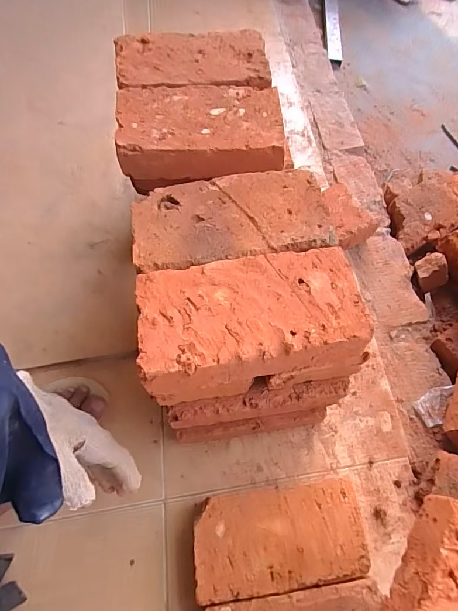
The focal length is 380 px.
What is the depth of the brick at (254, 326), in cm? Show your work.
Endpoints: (137, 343), (367, 307)
Physical size ≈ 22.2 cm
Apparent size = √((367 − 137)² + (343 − 307)²) = 233 px
Depth = focal length × physical size / apparent size = 380 × 22.2 / 233 = 36.2 cm
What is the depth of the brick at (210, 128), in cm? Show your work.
Endpoints: (115, 135), (285, 135)
Physical size ≈ 20.6 cm
Apparent size = 285 − 115 = 170 px
Depth = focal length × physical size / apparent size = 380 × 20.6 / 170 = 46.0 cm
